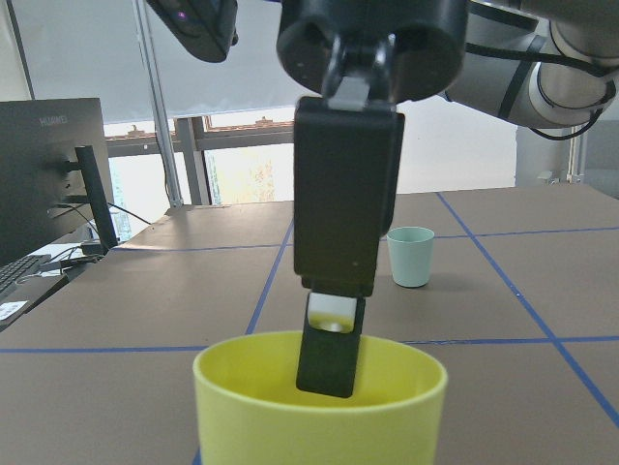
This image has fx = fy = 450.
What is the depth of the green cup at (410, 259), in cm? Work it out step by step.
True span ≈ 10.4 cm
Opposite edges: (410, 227), (410, 287)
Span in pixels = 287 - 227 = 60 px
Depth = focal length * true span / span in pixels = 450 * 10.4 / 60 = 78.0 cm
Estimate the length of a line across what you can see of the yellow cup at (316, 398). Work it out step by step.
True span ≈ 7.8 cm
Opposite edges: (196, 398), (442, 398)
Span in pixels = 442 - 196 = 246 px
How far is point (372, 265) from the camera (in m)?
0.144
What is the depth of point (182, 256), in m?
0.966
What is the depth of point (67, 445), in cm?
45.8
